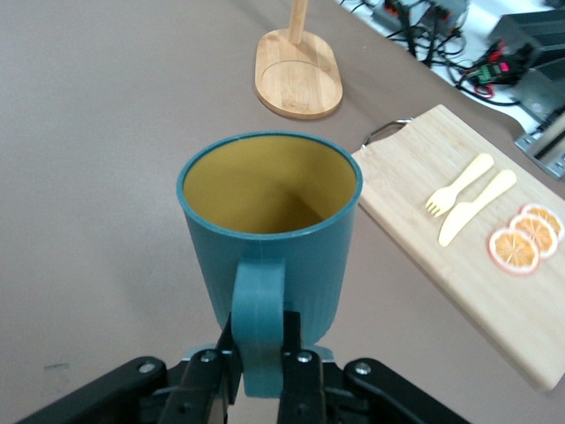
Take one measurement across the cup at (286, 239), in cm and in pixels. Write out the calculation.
True span ≈ 10.9 cm
Edges: (253, 133), (318, 339)
Apparent span = √((318 - 253)² + (339 - 133)²) = 216 px
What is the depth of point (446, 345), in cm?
35.7
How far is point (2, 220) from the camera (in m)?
0.367
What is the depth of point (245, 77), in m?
0.540
